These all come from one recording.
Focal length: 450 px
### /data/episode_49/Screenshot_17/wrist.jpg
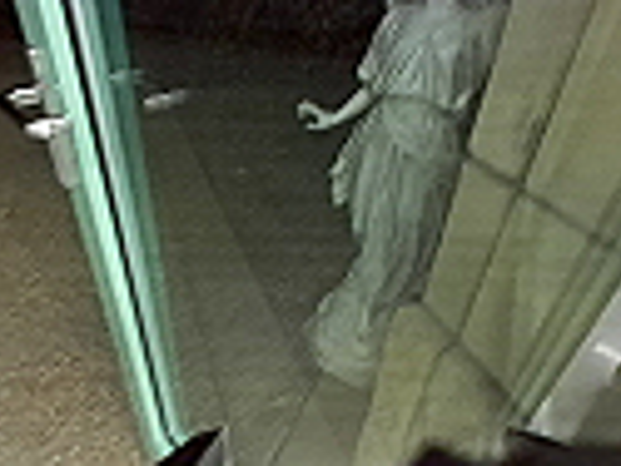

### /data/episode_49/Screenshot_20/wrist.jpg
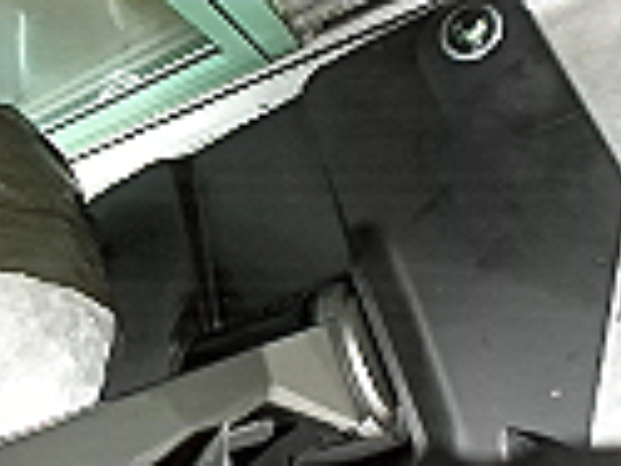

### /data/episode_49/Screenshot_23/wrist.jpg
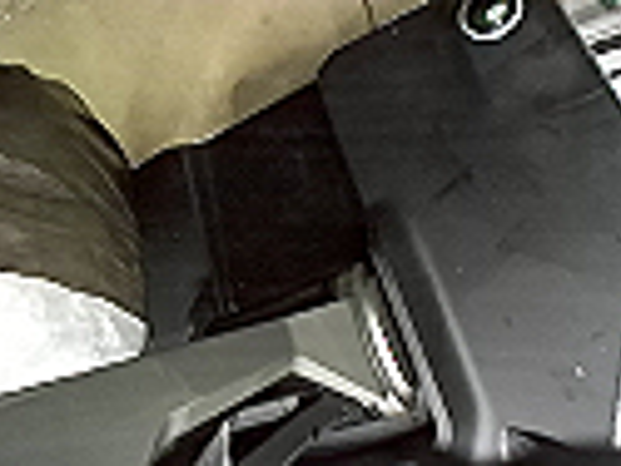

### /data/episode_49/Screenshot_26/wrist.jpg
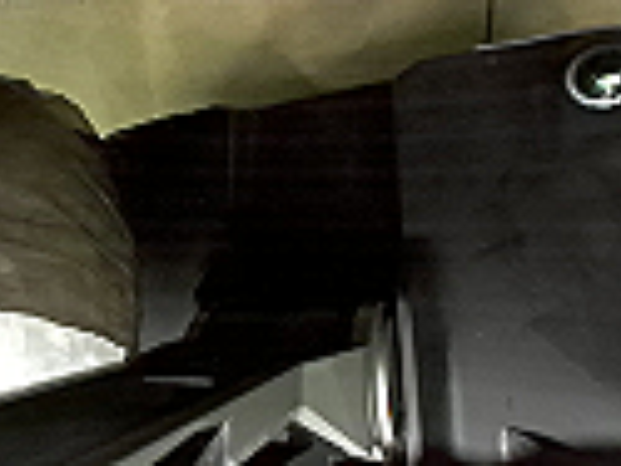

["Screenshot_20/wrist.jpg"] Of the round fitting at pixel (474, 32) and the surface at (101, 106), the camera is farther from the surface at (101, 106).
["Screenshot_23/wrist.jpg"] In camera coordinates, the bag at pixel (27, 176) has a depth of 0.346 m.
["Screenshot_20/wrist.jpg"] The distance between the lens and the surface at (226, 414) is 0.213 m.
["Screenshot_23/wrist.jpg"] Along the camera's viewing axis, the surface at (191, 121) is 0.826 m out.
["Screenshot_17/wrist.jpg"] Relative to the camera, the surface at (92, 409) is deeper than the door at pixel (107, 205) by 0.557 m.
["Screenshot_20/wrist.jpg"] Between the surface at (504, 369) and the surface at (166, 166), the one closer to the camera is the surface at (504, 369).
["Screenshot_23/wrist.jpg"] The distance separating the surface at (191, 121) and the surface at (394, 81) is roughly 0.488 m.
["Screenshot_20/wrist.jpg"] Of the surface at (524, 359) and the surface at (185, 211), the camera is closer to the surface at (524, 359).
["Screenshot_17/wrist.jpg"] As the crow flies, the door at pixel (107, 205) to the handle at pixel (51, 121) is 0.143 m.
